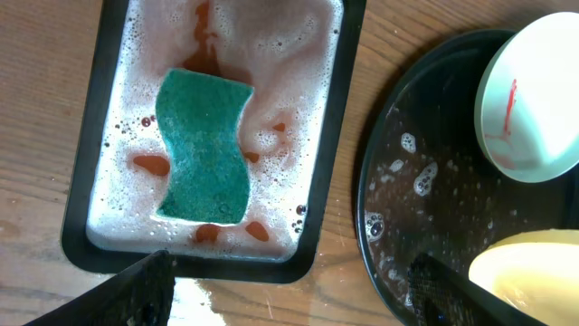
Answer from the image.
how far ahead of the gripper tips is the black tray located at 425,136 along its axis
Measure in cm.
Along the tool axis, the black tray located at 425,136 sits beyond the tool tip by 22.4 centimetres.
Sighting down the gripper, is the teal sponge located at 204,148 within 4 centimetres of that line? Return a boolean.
False
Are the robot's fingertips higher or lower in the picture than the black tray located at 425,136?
The robot's fingertips are lower in the picture.
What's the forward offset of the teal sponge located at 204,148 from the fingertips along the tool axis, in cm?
In the gripper's forward direction, the gap from the tips to the teal sponge located at 204,148 measures 14.0 centimetres.
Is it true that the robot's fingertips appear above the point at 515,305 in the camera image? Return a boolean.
True.
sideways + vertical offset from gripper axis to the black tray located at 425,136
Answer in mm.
The in-plane displacement from the gripper axis to the black tray located at 425,136 amounts to 143 millimetres right and 40 millimetres down.
